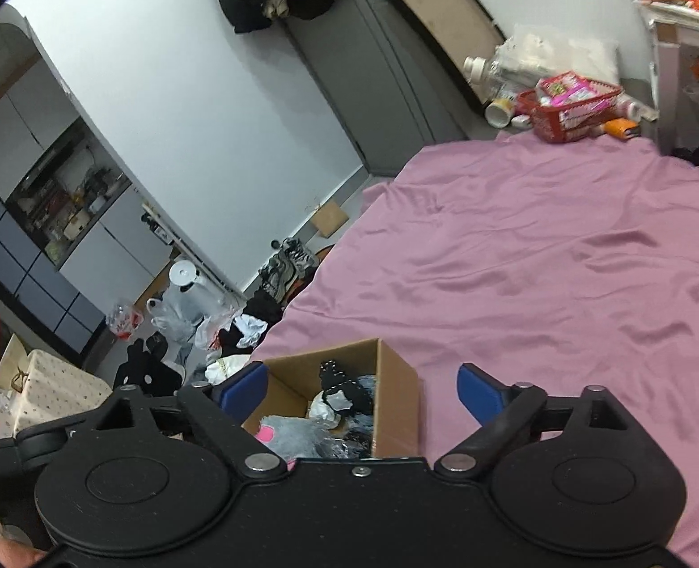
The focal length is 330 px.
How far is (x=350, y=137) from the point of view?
158.9 centimetres

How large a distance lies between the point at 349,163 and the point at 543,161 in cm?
130.8

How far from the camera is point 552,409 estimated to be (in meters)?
0.07

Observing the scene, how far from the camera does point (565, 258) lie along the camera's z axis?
1.064 ft

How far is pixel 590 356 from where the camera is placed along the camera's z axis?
0.797 feet

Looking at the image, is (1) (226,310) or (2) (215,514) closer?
(2) (215,514)

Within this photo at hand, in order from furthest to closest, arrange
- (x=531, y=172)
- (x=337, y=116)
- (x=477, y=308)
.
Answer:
1. (x=337, y=116)
2. (x=531, y=172)
3. (x=477, y=308)

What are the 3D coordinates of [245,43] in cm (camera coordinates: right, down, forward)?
(-45.4, -102.4, 110.0)

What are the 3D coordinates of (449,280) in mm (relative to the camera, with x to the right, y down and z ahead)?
(123, -5, 398)

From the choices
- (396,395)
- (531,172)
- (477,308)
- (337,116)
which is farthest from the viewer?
(337,116)

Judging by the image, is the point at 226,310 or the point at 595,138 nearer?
the point at 595,138

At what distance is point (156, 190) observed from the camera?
1.08 m

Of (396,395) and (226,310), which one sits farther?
(226,310)

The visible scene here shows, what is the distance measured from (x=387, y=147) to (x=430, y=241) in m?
1.19

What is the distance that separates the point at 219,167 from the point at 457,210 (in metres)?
1.08

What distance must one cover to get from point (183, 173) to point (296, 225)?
582mm

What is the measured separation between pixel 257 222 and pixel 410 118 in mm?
790

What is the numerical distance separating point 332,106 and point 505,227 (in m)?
1.36

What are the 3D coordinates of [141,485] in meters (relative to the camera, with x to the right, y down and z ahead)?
(-0.037, 0.035, 0.042)

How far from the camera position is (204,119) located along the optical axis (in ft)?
3.67

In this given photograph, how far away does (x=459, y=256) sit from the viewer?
1.360 feet

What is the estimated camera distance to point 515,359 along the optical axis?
0.949ft

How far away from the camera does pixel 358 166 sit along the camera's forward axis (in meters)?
1.68
